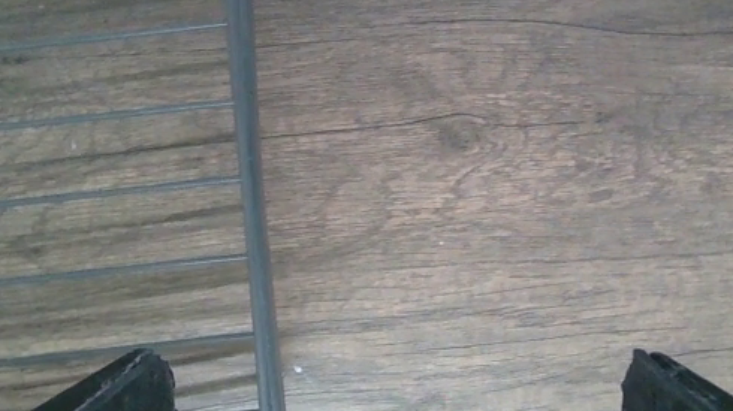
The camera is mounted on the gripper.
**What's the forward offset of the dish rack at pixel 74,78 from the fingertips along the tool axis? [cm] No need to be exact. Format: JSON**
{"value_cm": 17}

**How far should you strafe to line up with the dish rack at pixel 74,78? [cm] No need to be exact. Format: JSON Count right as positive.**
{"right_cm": -14}

